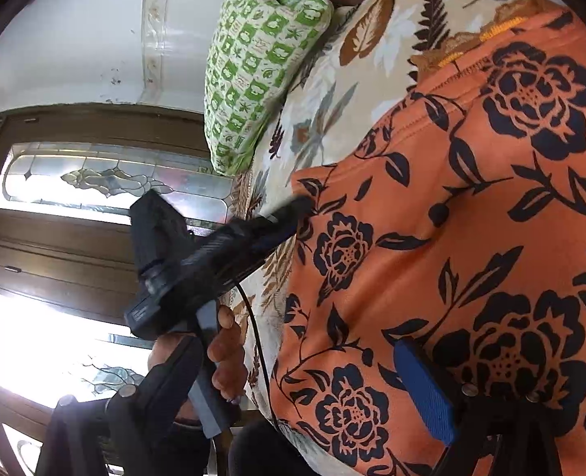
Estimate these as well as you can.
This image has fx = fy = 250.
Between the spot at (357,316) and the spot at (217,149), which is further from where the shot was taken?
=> It would be the spot at (217,149).
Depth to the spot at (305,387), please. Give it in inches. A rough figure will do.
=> Roughly 7 inches.
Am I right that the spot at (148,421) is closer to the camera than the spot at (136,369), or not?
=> yes
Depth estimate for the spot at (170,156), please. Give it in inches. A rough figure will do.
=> 39 inches, roughly.
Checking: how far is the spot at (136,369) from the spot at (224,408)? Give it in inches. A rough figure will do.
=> About 39 inches, straight-line.
